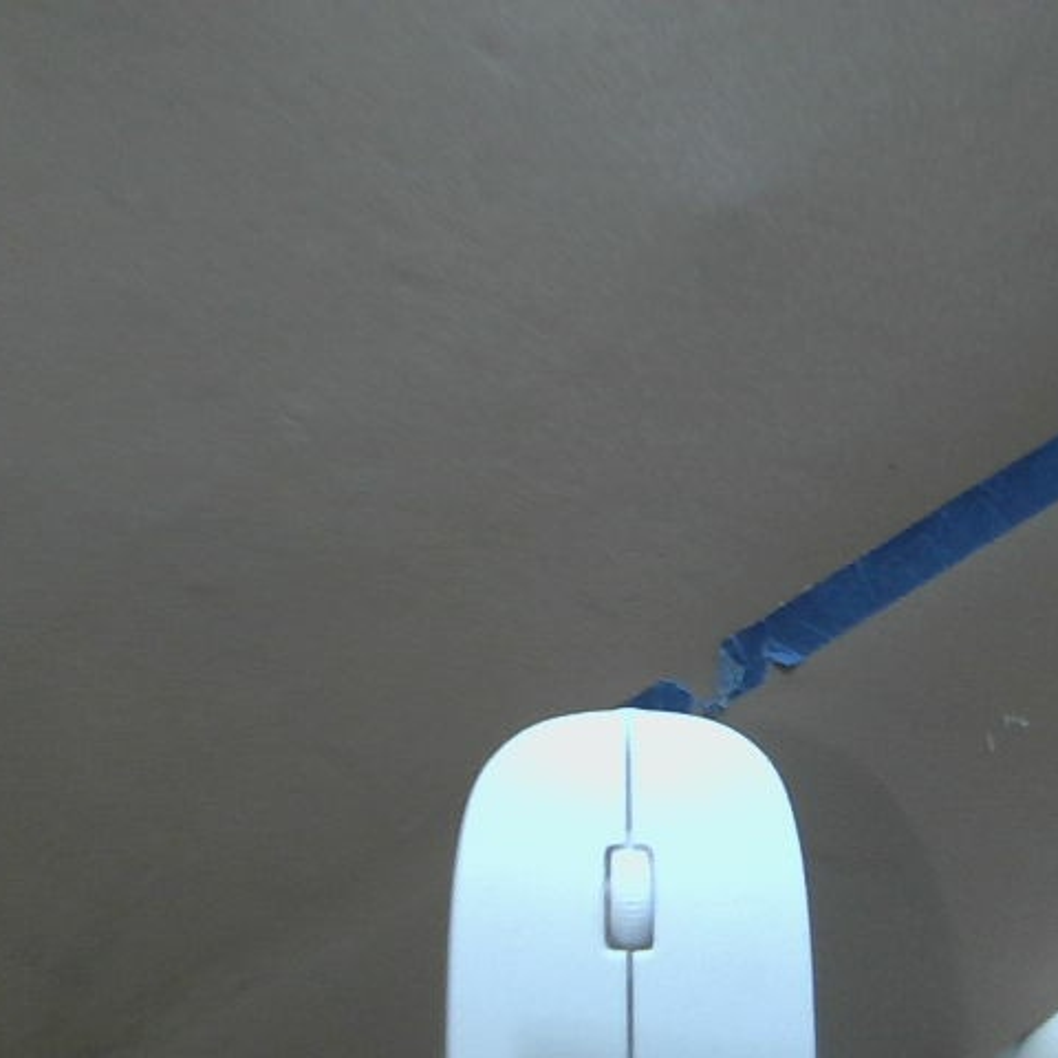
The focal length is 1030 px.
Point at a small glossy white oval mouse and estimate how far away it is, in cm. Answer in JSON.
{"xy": [631, 920], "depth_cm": 15.8}
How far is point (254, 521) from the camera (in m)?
0.186
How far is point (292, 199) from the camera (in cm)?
18.6
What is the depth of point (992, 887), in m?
0.181
